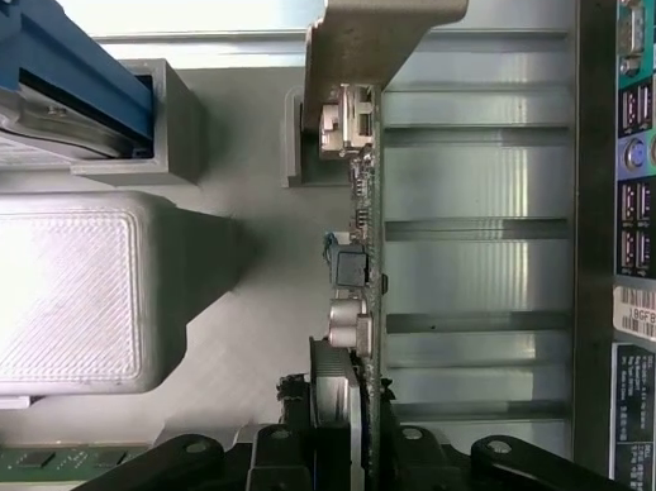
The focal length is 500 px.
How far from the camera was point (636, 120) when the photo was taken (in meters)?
0.188

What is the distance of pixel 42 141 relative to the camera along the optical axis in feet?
0.425

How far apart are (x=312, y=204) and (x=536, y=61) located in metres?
0.112

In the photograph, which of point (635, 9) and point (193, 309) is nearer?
point (193, 309)

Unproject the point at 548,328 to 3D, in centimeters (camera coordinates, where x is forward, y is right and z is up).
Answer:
(21.8, 9.5, -3.6)

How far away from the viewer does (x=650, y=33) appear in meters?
0.180

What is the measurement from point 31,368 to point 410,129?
178mm

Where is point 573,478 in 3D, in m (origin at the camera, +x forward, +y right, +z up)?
(0.092, 0.045, -0.043)

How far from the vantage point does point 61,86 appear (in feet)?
0.343

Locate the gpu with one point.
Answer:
(359, 310)

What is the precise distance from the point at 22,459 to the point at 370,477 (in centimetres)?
15.8

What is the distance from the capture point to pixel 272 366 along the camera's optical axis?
0.210m

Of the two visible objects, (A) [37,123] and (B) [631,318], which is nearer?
(A) [37,123]

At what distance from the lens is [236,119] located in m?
0.205

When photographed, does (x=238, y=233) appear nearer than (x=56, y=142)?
No

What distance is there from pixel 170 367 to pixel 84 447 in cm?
16.6

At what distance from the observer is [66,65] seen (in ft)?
0.348

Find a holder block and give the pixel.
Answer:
(305, 133)

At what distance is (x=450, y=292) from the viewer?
0.711 feet
